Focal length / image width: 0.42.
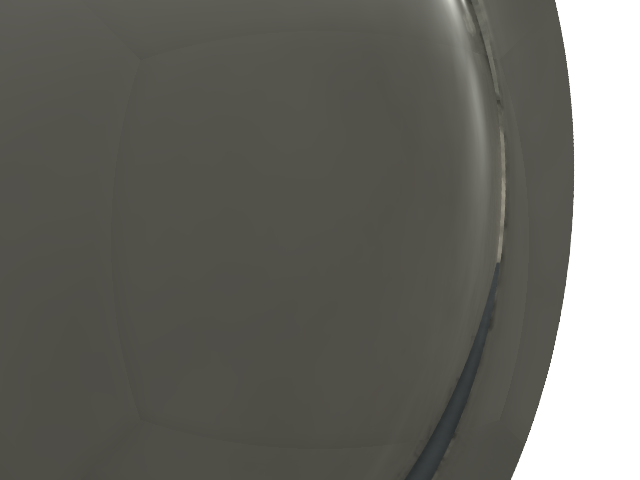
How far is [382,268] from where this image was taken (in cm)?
21.9

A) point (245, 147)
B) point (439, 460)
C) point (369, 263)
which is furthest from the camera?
point (439, 460)

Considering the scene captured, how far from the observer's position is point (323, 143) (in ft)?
0.47

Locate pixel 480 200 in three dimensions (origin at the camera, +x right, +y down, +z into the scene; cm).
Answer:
(58.7, -14.5, 84.5)

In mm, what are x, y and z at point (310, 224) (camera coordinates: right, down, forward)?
(-5, -8, 143)

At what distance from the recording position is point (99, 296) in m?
0.07

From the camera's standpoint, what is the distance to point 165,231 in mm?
83

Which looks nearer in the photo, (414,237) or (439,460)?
(414,237)

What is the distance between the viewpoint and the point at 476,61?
3.308 ft

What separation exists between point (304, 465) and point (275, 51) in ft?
0.94

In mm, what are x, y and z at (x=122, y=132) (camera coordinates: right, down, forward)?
(-65, -35, 66)

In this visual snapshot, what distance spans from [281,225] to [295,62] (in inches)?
3.47

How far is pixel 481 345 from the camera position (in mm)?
1768

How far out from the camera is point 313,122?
13.6 centimetres

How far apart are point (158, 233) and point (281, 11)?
12.9 centimetres

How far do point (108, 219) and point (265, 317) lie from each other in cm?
8.4

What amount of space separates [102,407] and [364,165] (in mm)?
200

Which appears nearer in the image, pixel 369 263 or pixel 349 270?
pixel 349 270

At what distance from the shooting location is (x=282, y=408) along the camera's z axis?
5.47 inches

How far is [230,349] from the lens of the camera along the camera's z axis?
0.11 m

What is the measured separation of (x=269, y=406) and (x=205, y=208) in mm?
114

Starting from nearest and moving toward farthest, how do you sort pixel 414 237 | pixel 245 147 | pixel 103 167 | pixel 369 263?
pixel 103 167
pixel 245 147
pixel 369 263
pixel 414 237

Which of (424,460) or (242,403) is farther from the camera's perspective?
(424,460)
